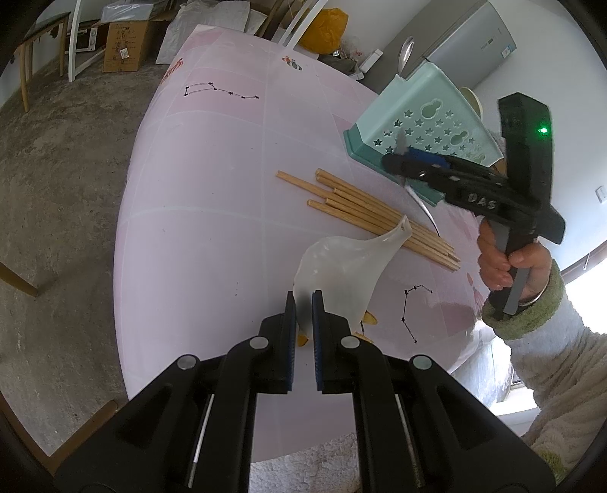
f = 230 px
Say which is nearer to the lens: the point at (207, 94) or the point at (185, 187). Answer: The point at (185, 187)
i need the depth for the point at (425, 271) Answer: Approx. 22.8 cm
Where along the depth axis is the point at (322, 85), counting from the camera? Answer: Approx. 32.8 cm
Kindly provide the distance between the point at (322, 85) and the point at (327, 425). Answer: Approx. 43.3 cm
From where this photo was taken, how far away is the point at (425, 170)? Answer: Approx. 16.2 cm
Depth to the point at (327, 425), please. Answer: Approx. 10.6 cm
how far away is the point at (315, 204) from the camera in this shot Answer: Approx. 17.9 cm
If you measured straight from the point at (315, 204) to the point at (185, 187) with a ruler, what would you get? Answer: Approx. 9.7 cm
